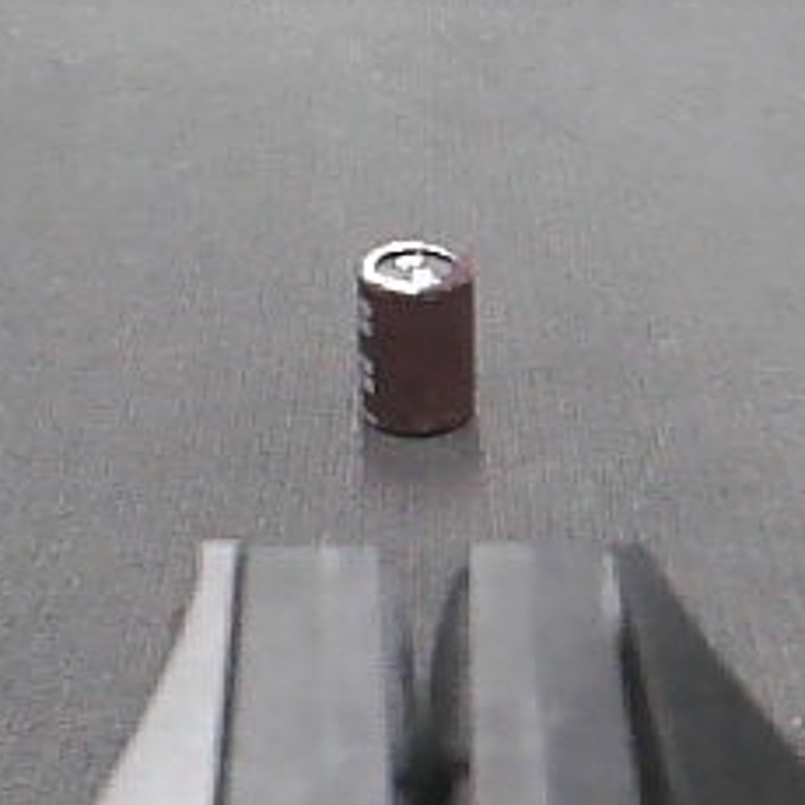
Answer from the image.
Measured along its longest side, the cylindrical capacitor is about 48 mm.
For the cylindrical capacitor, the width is 29 mm.
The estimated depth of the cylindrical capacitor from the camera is 419 mm.
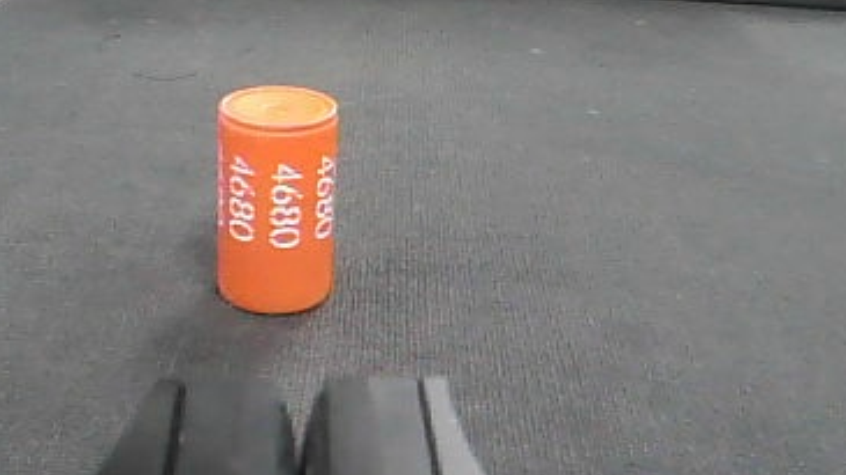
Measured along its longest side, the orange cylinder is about 88 mm.
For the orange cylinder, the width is 44 mm.
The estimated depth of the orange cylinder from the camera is 423 mm.
